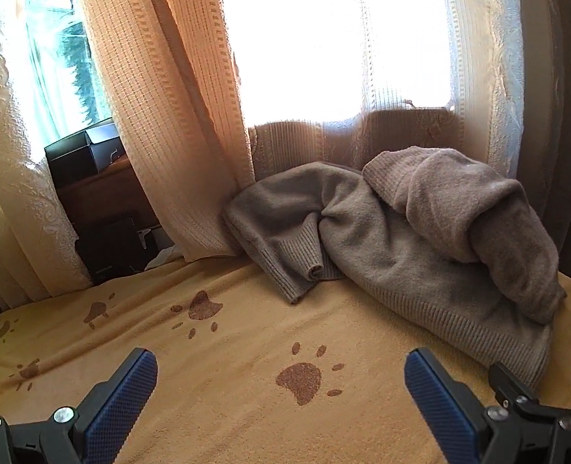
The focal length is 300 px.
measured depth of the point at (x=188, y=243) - 13.6 in
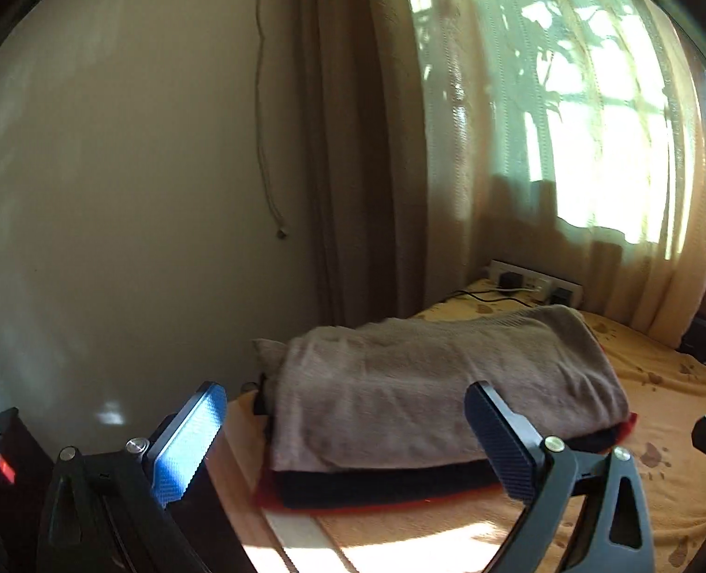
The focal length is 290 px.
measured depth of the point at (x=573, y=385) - 8.4 in
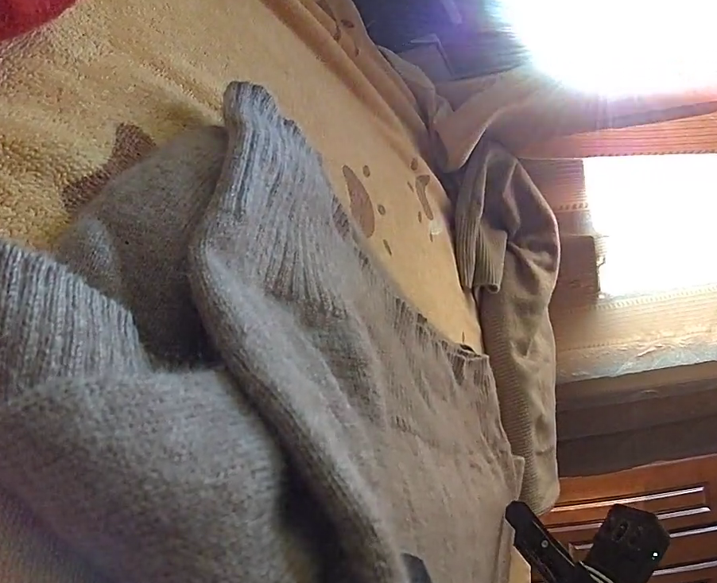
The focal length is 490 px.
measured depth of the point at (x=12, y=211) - 3.1 in
